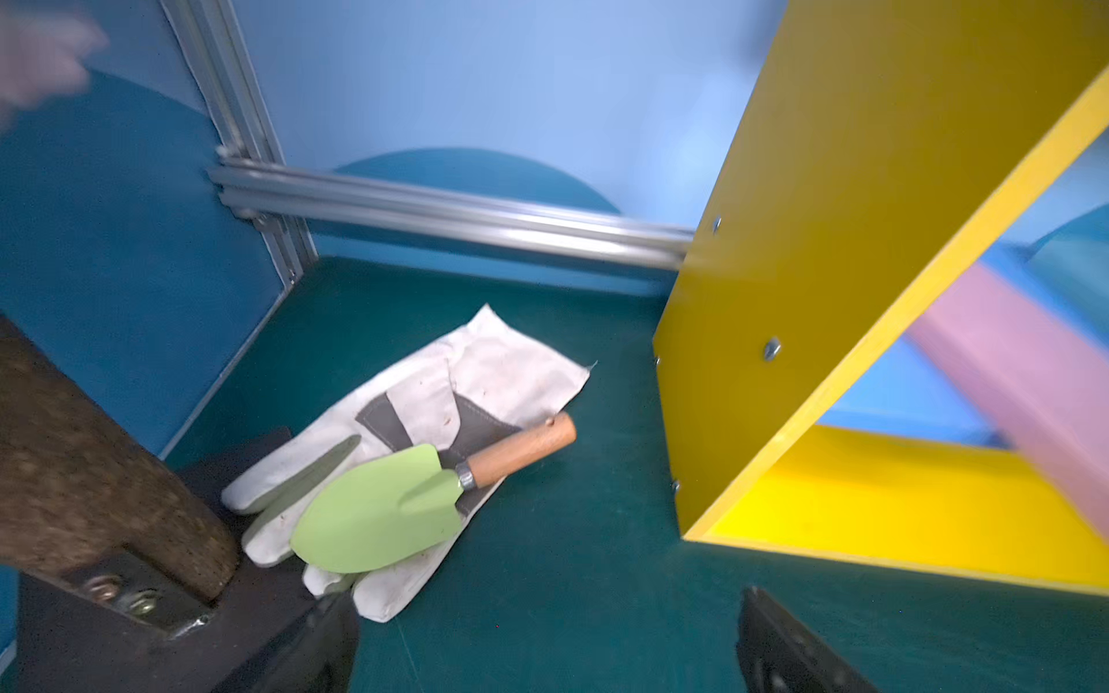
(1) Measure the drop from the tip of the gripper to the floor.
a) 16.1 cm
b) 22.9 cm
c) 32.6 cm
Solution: a) 16.1 cm
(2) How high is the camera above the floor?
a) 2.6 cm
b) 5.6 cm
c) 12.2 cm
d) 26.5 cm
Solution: d) 26.5 cm
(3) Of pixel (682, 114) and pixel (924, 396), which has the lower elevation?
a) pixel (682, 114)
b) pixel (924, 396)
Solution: b) pixel (924, 396)
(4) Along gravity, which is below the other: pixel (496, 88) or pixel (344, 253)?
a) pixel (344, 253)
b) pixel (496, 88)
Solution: a) pixel (344, 253)
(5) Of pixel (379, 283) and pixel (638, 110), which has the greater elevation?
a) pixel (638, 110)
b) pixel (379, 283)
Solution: a) pixel (638, 110)
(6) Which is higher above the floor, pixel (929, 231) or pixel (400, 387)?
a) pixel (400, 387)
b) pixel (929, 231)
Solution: b) pixel (929, 231)
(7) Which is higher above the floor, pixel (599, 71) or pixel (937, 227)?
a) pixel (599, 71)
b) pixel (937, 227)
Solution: b) pixel (937, 227)
